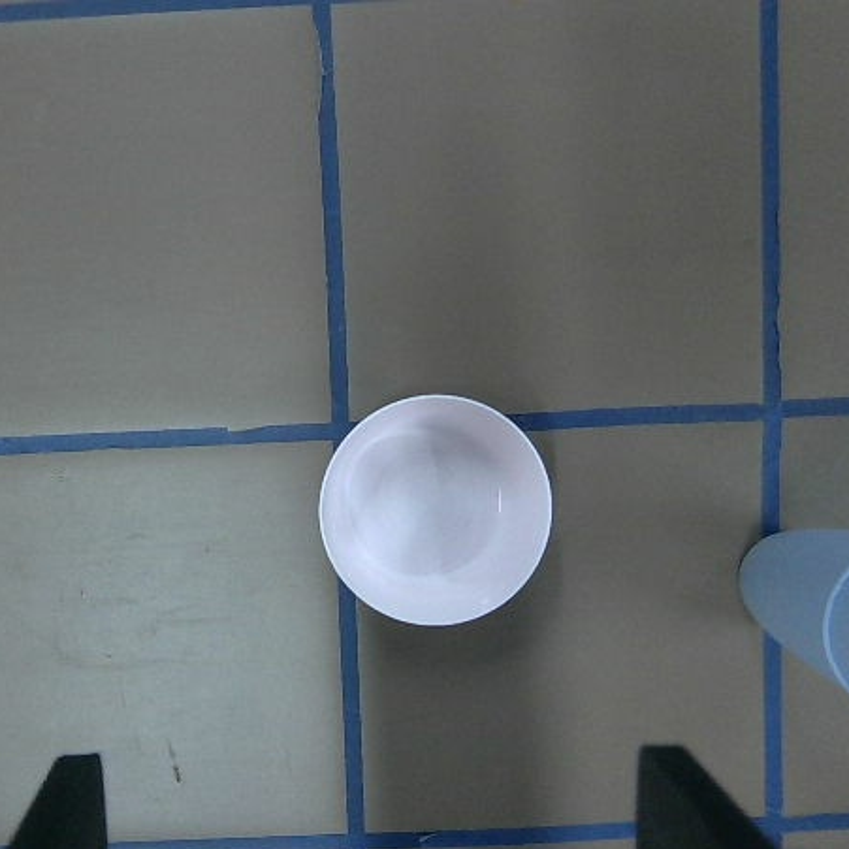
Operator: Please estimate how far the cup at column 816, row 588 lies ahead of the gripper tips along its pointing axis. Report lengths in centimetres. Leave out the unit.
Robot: 23.7
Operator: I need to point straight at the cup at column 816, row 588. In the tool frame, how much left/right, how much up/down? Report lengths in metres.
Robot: right 0.226, down 0.029
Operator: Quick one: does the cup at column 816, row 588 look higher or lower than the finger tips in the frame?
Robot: higher
